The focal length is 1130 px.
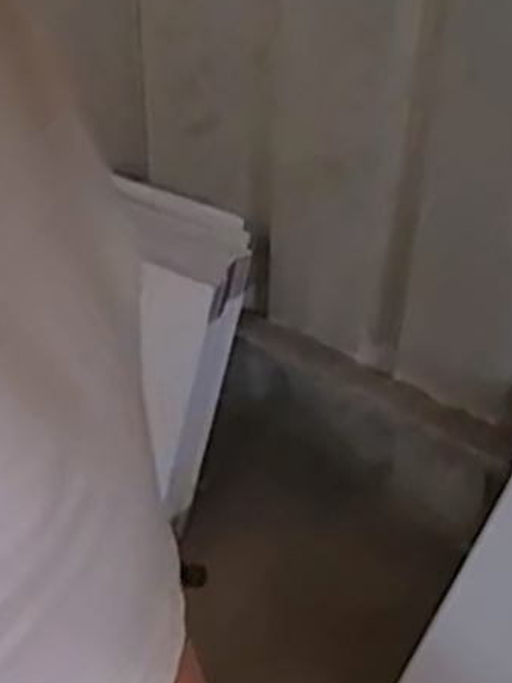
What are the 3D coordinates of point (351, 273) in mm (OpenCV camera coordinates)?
(126, -87, 1500)

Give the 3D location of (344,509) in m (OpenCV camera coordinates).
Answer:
(0.124, 0.236, 1.574)

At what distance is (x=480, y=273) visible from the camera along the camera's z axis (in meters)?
1.414

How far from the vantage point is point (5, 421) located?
183 millimetres

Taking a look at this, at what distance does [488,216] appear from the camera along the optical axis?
4.535 feet

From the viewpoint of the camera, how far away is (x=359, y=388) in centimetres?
154.3

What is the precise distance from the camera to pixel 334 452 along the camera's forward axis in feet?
5.222

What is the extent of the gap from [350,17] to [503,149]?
0.238 m

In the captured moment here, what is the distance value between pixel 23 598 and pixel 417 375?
129.7cm

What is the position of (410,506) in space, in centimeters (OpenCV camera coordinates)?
(21.3, 22.8, 154.3)

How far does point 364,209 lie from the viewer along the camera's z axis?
1.467 meters

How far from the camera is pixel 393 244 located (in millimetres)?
1463

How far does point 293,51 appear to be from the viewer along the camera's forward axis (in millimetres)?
1460

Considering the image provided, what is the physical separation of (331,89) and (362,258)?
209 mm

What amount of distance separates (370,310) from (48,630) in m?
1.308

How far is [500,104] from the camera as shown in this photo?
1.321m

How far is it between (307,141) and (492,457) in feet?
1.530
